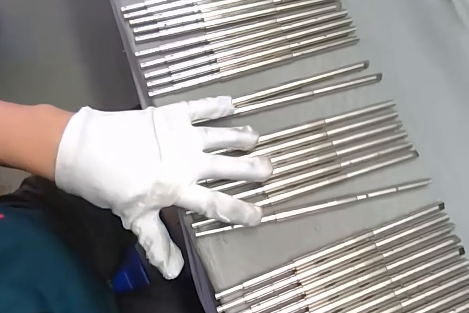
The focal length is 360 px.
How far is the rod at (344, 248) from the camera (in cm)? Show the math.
Edges: (218, 300), (454, 227)
True size ≈ 20.7 cm
Size in pixels = √((454 − 218)² + (300 − 227)²) = 247 px
Depth = focal length × true size ÷ size in pixels = 360 × 20.7 ÷ 247 = 30.2 cm
